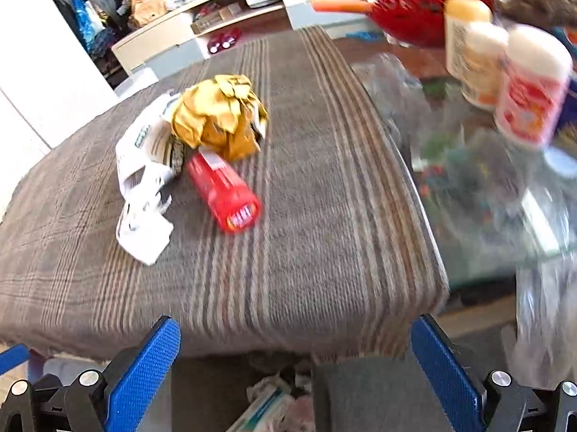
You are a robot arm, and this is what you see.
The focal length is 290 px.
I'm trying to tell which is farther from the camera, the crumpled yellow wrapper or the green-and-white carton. The green-and-white carton
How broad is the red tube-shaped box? Roughly 33 mm
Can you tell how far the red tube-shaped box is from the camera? Roughly 203 mm
